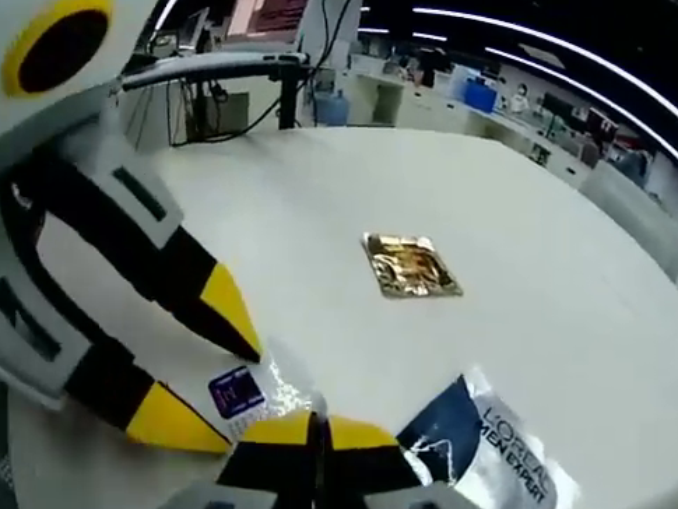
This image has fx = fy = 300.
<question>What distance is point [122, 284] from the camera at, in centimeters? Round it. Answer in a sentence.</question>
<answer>The camera is separated from point [122, 284] by 16 cm.</answer>
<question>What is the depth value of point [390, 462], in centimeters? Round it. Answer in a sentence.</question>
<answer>The depth of point [390, 462] is 7 cm.</answer>
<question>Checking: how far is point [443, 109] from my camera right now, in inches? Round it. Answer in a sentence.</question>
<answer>Point [443, 109] lies at roughly 88 in from the camera.</answer>
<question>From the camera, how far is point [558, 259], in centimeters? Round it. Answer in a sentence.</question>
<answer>Measured from the camera, point [558, 259] is 28 cm away.</answer>
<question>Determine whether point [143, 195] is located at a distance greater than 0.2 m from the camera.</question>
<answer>No</answer>
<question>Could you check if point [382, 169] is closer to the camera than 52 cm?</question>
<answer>Yes</answer>
